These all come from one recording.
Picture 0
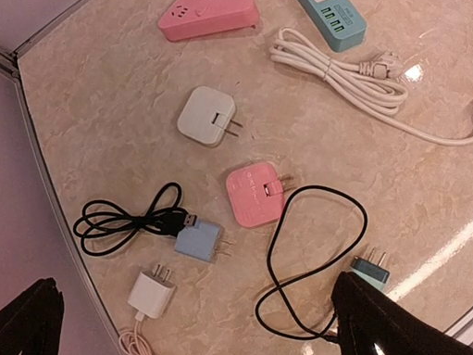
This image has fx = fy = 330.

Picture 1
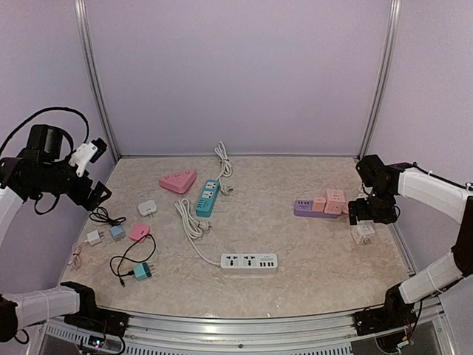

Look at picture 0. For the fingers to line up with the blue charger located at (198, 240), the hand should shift 7 millimeters to the right.
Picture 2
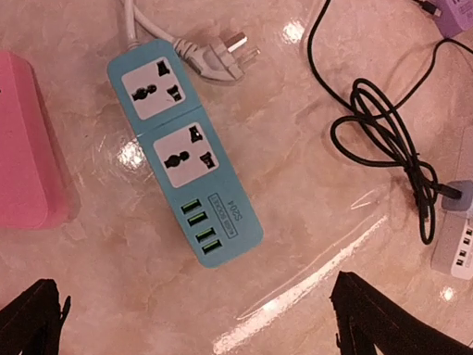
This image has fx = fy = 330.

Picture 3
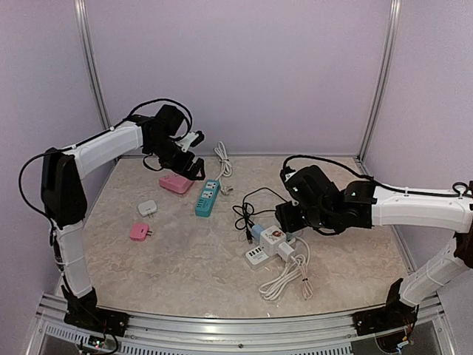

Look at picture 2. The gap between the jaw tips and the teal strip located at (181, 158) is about 125 millimeters.
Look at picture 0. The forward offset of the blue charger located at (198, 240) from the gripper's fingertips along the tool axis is 191 millimeters.
